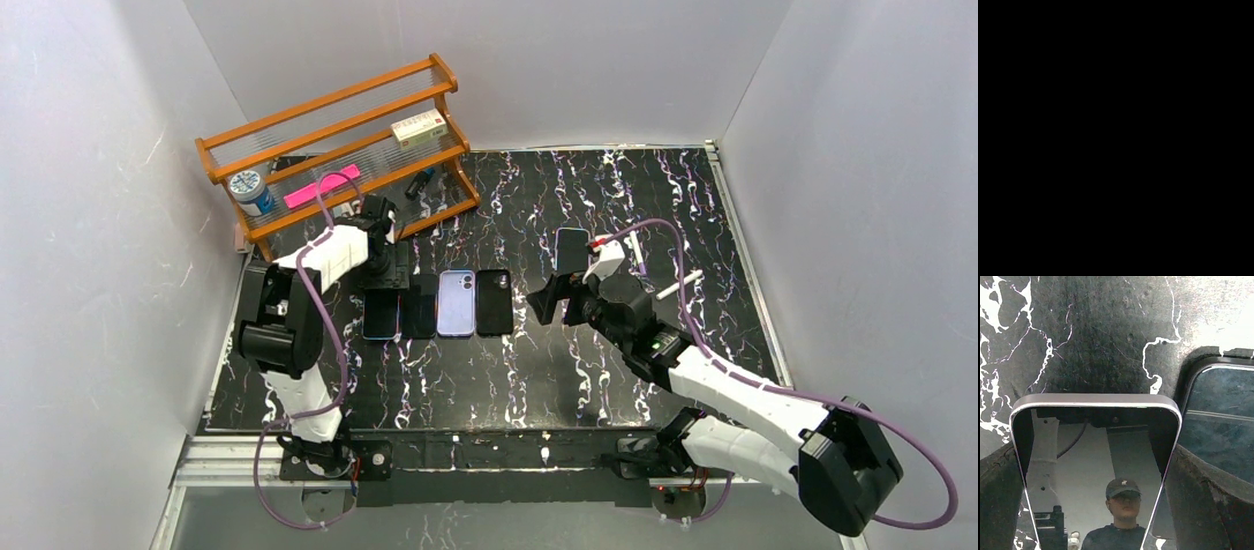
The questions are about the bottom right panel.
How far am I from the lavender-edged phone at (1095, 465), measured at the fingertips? 2.1 centimeters
